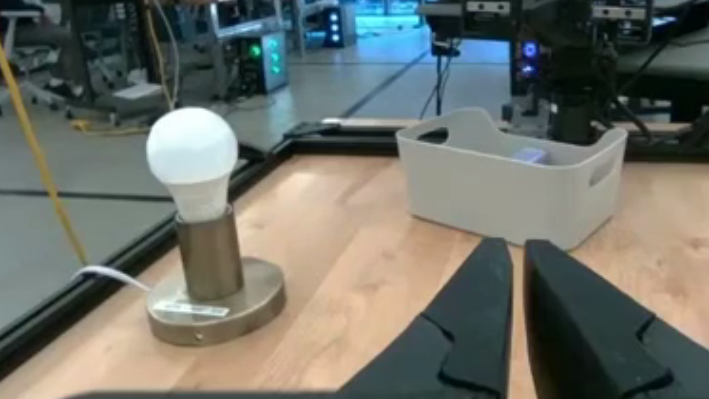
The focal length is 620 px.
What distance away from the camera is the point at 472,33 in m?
1.171

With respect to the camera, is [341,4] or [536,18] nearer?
[536,18]

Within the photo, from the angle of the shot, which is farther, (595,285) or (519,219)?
(519,219)

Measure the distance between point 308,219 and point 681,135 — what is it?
47.0 centimetres

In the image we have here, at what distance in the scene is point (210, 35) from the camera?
15.776ft

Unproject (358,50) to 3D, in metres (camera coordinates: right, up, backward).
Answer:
(0.045, 1.280, -5.266)

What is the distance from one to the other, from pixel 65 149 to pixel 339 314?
423.5 centimetres

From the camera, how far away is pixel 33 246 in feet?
9.413

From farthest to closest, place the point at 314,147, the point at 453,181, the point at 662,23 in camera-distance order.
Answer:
the point at 662,23 → the point at 314,147 → the point at 453,181

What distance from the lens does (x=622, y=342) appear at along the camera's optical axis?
66 mm

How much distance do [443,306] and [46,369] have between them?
0.431 m

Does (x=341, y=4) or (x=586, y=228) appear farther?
(x=341, y=4)

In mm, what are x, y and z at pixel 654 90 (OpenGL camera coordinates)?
(495, 179, -944)

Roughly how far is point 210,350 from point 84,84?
4.736m

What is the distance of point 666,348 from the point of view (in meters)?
0.064

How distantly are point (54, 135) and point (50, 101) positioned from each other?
68.1 centimetres

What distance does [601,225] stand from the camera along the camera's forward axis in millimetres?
559

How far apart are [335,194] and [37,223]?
111.28 inches

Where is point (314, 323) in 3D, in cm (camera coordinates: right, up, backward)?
(-2.6, -8.8, -45.8)

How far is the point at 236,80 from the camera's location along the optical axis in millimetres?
4892

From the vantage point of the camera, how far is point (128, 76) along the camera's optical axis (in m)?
4.874

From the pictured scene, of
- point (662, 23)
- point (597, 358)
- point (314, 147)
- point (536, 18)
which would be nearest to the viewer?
point (597, 358)

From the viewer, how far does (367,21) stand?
5301mm
